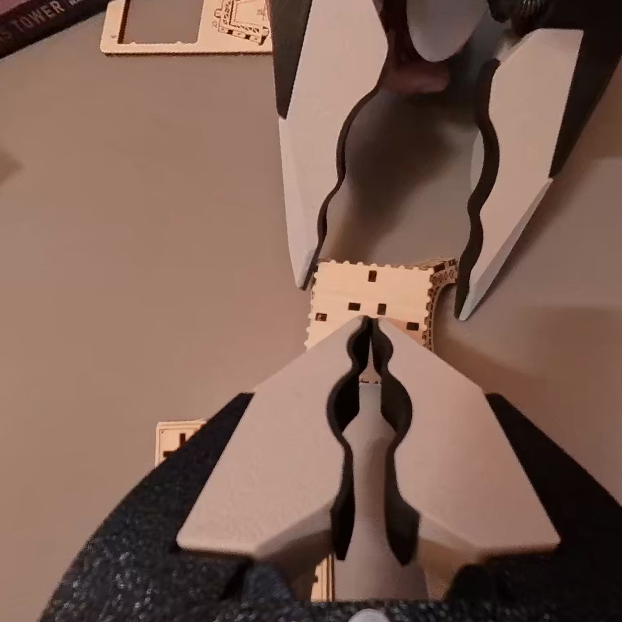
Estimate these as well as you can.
[request] the depth at pixel x=414, y=453 in metres?
[reply] 0.075 m
[request] Looking at this photo, would you say pixel x=341, y=427 is nearer to the camera than pixel x=550, y=85?
[reply] yes
[request] Farther one, pixel x=523, y=315 or pixel x=562, y=107?
[reply] pixel x=523, y=315
